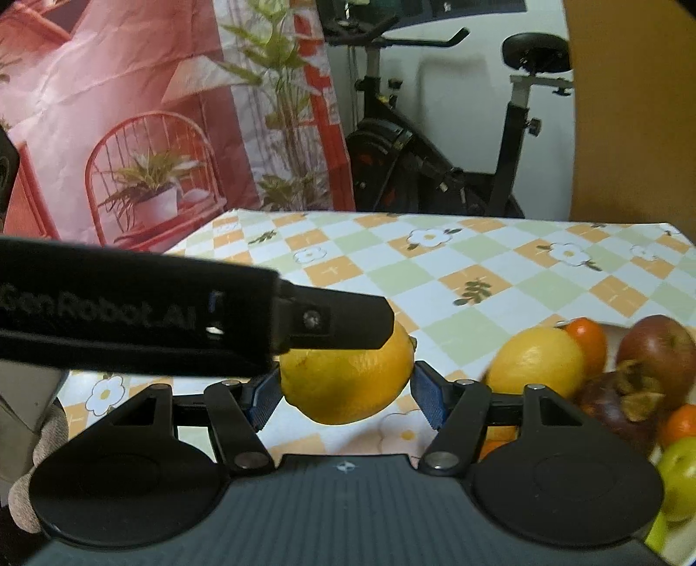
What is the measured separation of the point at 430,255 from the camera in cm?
36.8

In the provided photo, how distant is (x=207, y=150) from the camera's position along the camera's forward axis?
0.868 meters

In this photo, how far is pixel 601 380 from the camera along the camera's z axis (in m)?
0.125

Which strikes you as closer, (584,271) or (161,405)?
(161,405)

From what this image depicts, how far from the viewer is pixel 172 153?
2.621 feet

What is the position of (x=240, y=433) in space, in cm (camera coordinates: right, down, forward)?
(-2.4, 3.3, 6.5)

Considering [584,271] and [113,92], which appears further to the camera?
[113,92]

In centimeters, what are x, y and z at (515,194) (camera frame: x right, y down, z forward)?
(65.8, -35.8, 110.4)

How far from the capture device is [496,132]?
1.042m

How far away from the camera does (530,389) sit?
0.272 ft

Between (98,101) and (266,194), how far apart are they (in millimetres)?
648

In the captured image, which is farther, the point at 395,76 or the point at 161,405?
the point at 395,76

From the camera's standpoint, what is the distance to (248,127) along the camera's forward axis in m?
0.924

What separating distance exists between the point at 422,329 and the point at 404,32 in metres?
1.407

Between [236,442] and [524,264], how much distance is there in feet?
1.121

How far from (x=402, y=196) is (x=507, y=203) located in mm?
421

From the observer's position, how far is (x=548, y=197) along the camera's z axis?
0.999 m

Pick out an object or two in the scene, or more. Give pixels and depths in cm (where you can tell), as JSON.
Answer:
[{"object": "dark purple mangosteen", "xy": [618, 401]}, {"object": "worktop", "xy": [435, 270], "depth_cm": 34.0}, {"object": "green fruit", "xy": [679, 475]}, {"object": "red apple", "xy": [657, 348]}]
